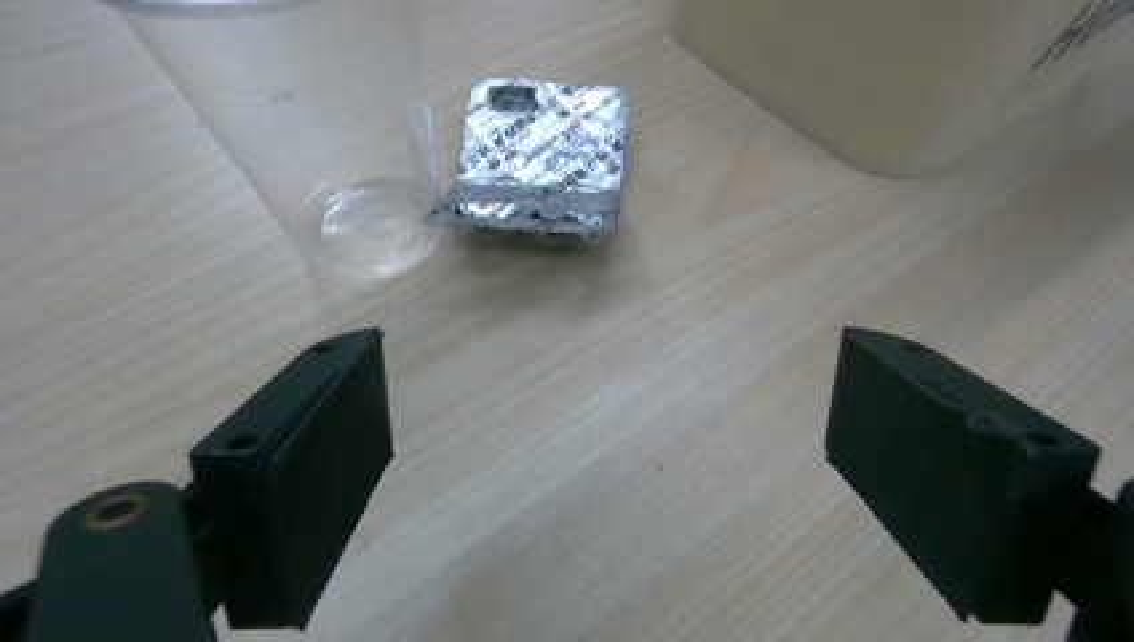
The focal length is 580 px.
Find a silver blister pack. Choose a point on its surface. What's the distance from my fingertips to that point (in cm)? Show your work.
Where the fingertips would meet: at (619, 354), depth: about 11.2 cm
Silver blister pack: at (536, 185), depth: about 20.0 cm
Ahead = object depth - fingertip depth = 20.0 - 11.2 = 8.8 cm
Right of the fingertips: about -2.0 cm
Down from the fingertips: about -5.3 cm
Total distance = sqrt(ahead^2 + right^2 + down^2) = sqrt(8.8^2 + (-2.0)^2 + (-5.3)^2) = 10.5 cm
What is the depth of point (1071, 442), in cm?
6.2
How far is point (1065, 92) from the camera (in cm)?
24.4
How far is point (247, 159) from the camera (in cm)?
14.2
